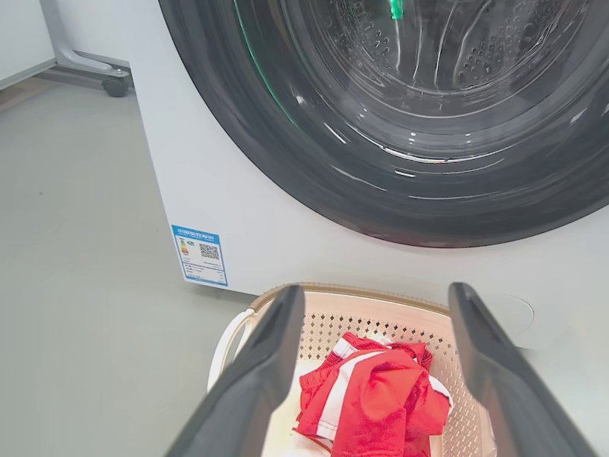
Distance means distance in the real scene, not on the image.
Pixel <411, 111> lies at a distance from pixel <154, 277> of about 16.6 in.
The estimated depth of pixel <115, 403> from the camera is 17.1 in.
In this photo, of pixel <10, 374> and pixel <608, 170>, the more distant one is pixel <10, 374>.
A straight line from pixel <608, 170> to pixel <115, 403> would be 22.5 in long.
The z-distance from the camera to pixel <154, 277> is 22.4 in.
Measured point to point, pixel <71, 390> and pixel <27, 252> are 8.5 in apart.
